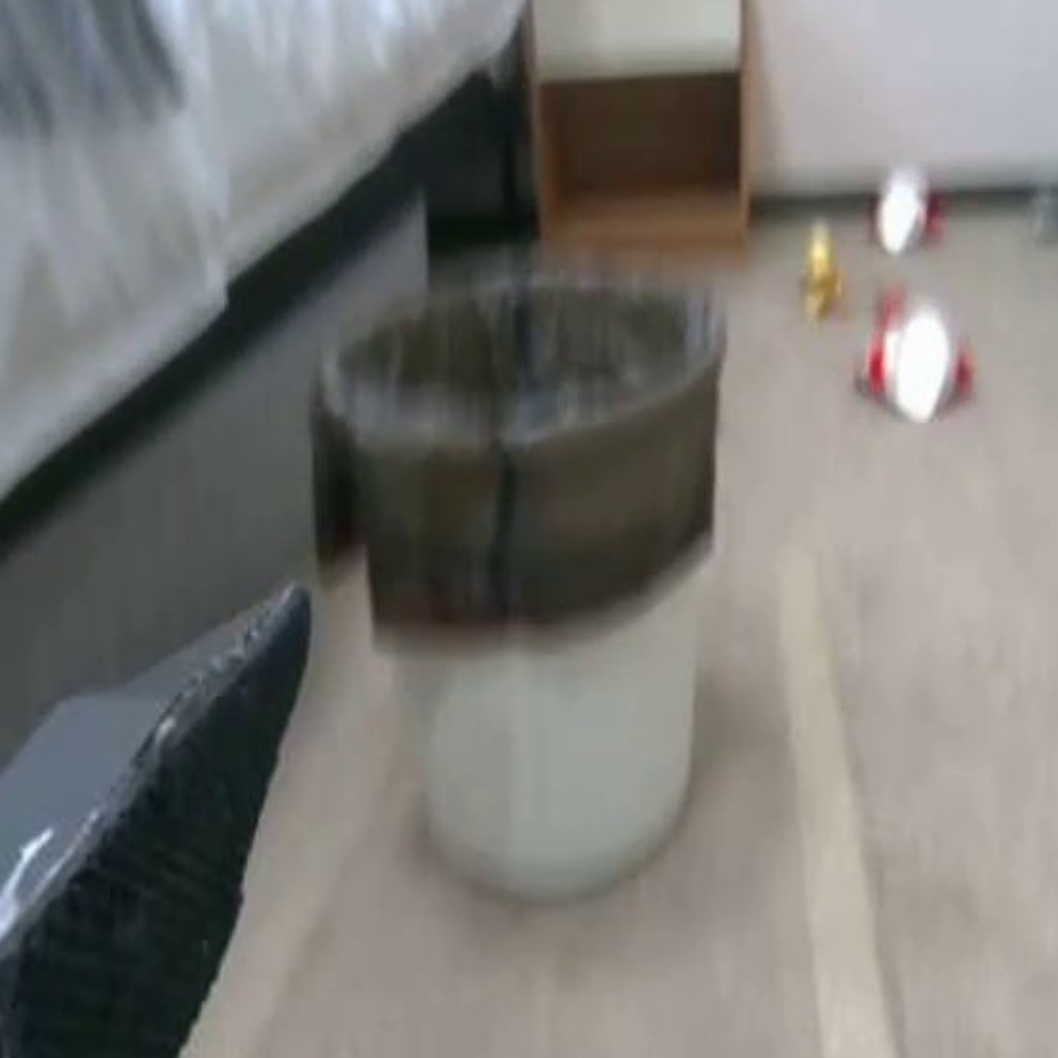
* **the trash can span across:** 20 cm
